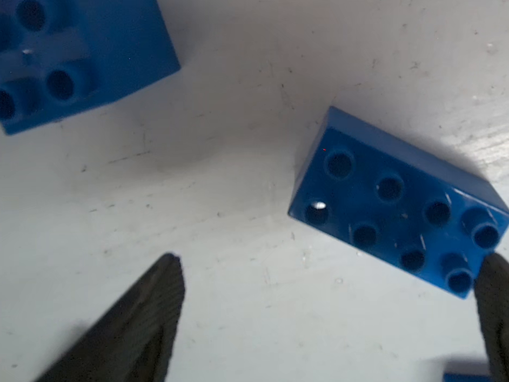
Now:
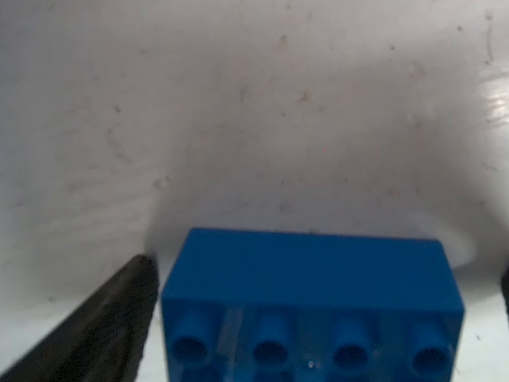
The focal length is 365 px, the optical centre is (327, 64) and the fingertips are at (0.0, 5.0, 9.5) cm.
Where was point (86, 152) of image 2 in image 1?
[264, 100]
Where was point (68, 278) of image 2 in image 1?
[235, 197]
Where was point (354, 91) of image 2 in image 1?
[449, 62]
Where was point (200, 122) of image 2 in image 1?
[344, 81]
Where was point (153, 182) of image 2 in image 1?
[305, 123]
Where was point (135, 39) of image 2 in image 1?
[309, 23]
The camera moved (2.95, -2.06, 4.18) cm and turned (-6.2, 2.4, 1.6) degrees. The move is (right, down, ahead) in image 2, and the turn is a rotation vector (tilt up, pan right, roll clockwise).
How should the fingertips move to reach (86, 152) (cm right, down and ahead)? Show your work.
In image 1: (264, 100)
Lens distortion: small
With the camera's turn undone = (264, 100) rotated by (6.2, -2.4, -1.6) degrees = (249, 62)
Disparity in x = 249 − 86 = 163 px
Pixels from centre = 249 − 327 = -78 px
Depth = (focal length × move right − pixels from centre × move ahead) ÷ disparity = (365 × 2.95 − (-78) × 4.18) ÷ 163 = (1076.75 − (-326.04)) ÷ 163 = 1402.79 ÷ 163 = 8.6 cm
Right of the camera = (x − centre x) × depth ÷ focal length = (86 − 327) × 8.6 ÷ 365 = -5.7 cm
Down from the camera = (y − centre y) × depth ÷ focal length = (152 − 64) × 8.6 ÷ 365 = 2.1 cm
Offset = (right, down, depth) − fingertips = (-5.7, 2.1, 8.6) − (0.0, 5.0, 9.5) = (-5.7, -2.9, -0.9) cm
Between the fingers? no
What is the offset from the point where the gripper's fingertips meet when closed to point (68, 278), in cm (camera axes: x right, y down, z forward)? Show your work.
In image 1: (235, 197)
Lens distortion: small
With the camera's turn undone = (235, 197) rotated by (6.2, -2.4, -1.6) degrees = (225, 158)
Disparity in x = 225 − 68 = 157 px
Pixels from centre = 225 − 327 = -102 px
Depth = (focal length × move right − pixels from centre × move ahead) ÷ disparity = (365 × 2.95 − (-102) × 4.18) ÷ 157 = (1076.75 − (-426.36)) ÷ 157 = 1503.11 ÷ 157 = 9.6 cm
Right of the camera ≈ -6.8 cm
Down from the camera ≈ 5.3 cm
Offset = (right, down, depth) − fingertips = (-6.8, 5.3, 9.6) − (0.0, 5.0, 9.5) = (-6.8, 0.3, 0.1) cm
Between the fingers? no
